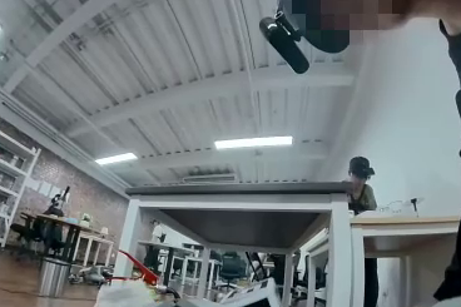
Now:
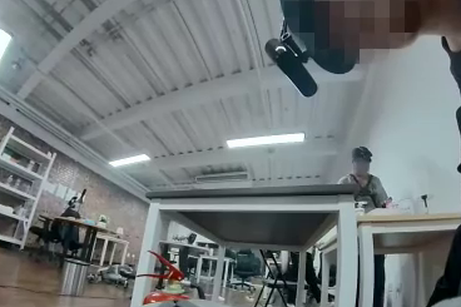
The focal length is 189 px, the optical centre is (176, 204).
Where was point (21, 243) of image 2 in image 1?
[2, 241]
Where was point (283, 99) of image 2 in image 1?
[273, 102]
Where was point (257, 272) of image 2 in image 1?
[242, 274]
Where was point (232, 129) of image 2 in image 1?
[220, 130]
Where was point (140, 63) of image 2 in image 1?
[130, 59]
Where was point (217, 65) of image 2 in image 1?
[207, 65]
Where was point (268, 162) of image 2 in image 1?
[256, 164]
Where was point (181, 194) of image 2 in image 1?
[163, 191]
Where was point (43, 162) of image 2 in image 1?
[27, 157]
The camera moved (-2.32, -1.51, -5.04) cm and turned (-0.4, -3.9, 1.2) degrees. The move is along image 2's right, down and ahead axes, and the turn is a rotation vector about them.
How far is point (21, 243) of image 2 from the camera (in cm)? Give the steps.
Same point in image 1: (2, 241)
Lens distortion: too large to triangulate
Depth by eye ≈ 275.7 cm
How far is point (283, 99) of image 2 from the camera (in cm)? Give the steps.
Same point in image 1: (273, 102)
Lens distortion: too large to triangulate
Depth by eye ≈ 247.9 cm
